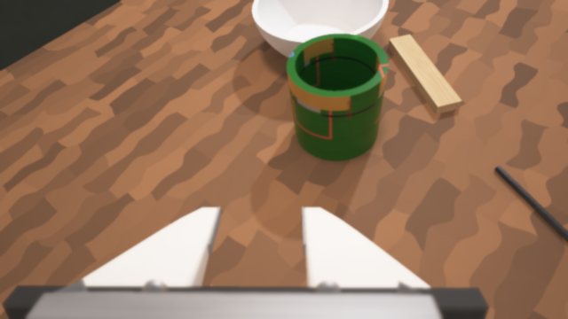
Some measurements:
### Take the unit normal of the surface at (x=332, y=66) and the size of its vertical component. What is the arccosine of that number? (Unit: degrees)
89

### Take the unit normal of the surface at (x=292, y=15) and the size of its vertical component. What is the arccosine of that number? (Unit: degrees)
50

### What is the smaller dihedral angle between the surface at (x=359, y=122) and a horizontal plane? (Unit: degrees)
89

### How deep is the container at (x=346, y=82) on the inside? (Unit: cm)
4.6

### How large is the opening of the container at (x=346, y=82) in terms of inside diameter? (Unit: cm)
4.4

